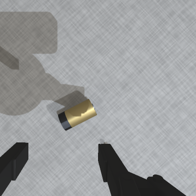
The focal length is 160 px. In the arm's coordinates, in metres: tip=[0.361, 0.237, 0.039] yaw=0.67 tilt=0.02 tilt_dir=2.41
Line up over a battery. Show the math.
Battery: at (77, 114)
Where the gripper would land: (69, 123)
Offset right in the image ≈ 0.011 m
Offset up in the image ≈ 0.012 m
Image right, in the arm's axes = (cos(yaw), sin(yaw)) = (cos(0.67), sin(0.67)) = (0.784, 0.621)
Image up, in the arm's axes = (-sin(yaw), cos(yaw)) = (-0.621, 0.784)
Move = offset right * image right + offset up * image up = 0.011 * (0.784, 0.621) + 0.012 * (-0.621, 0.784) = (0.001, 0.016) m
New position = tip + move = (0.361, 0.237) + (0.001, 0.016) = (0.362, 0.253) m
Length of the move = sqrt(0.001^2 + 0.016^2) = 0.016 m
Lined up before the move (within 0.02 m)? 0.016 < 0.02, so yes
